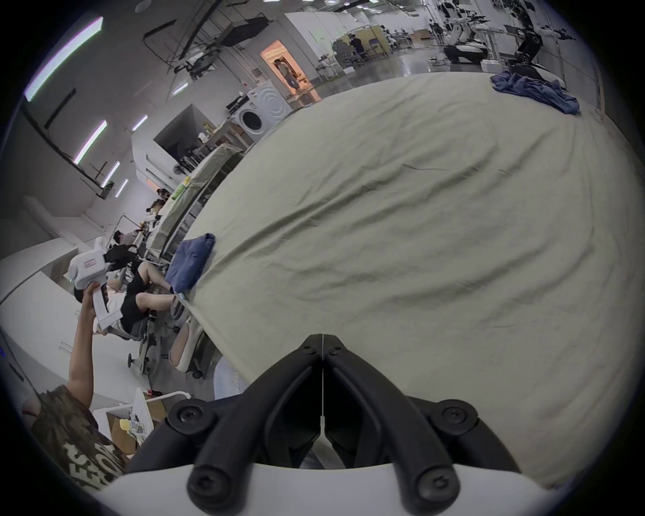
**how much further is point [460, 150] than point [460, 354] from the cam
No need to be exact.**
Something like 0.10 m.

**Point [292, 211] — depth? No need to be exact.**
It's 0.34 m away.

**From the viewpoint of this shot, is point [356, 283] under 0.14 m away? (yes/no)**
No

**Point [187, 134] farther than point [479, 232] by? No need to be exact.**
4.29 m, approximately.

**does point [293, 315] sit further than 0.1 m away from the lens
(yes/no)**
Yes

**Give an estimate of the distance between point [356, 283] and point [293, 315]. No need to be exact.**
Best guess: 0.09 m.

